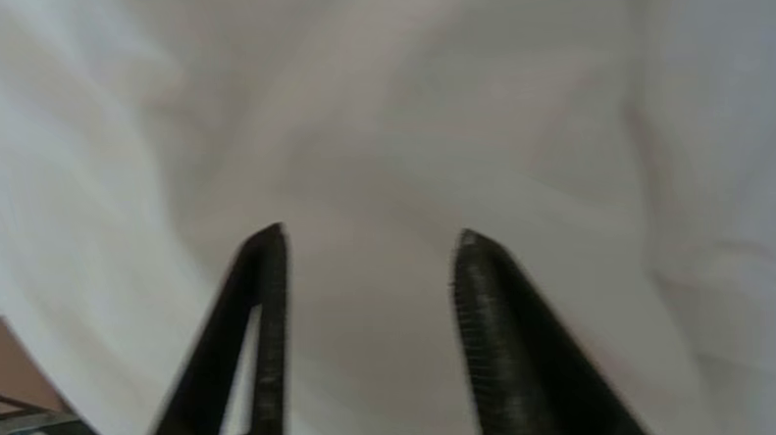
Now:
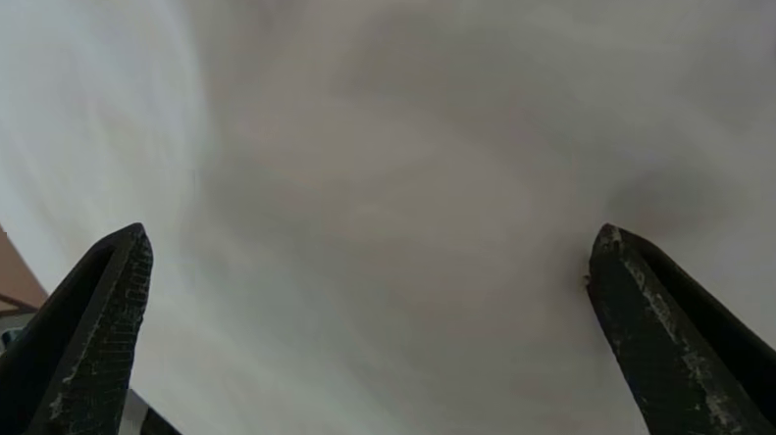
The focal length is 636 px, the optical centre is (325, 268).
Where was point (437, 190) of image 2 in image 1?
[353, 263]
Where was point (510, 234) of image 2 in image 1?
[416, 294]
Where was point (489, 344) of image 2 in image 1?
[412, 387]
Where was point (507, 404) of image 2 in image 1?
out of view
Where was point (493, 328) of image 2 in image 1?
[414, 374]
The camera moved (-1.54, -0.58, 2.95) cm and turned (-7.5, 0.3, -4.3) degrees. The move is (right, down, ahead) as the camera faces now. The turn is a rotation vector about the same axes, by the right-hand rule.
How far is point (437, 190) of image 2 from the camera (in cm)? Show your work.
In image 1: (353, 263)
Lens distortion: small
Without the rotation = (353, 263) rotated by (7.5, -0.3, 4.3) degrees = (353, 181)
Shift in x = 353 − 437 = -84 px
Pixels from centre = 353 − 325 = 28 px
Depth = (focal length × move right − pixels from centre × move ahead) / shift = (636 × (-1.54) − 28 × 2.95) / (-84) = (-979.44 − 82.6) / (-84) = -1062.04 / (-84) = 12.6 cm
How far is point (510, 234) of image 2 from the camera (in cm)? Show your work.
In image 1: (416, 294)
Lens distortion: small
Without the rotation = (416, 294) rotated by (7.5, -0.3, 4.3) degrees = (414, 217)
Shift in x = 414 − 510 = -96 px
Pixels from centre = 414 − 325 = 89 px
Depth = (focal length × move right − pixels from centre × move ahead) / shift = (636 × (-1.54) − 89 × 2.95) / (-96) = (-979.44 − 262.55) / (-96) = -1241.99 / (-96) = 12.9 cm
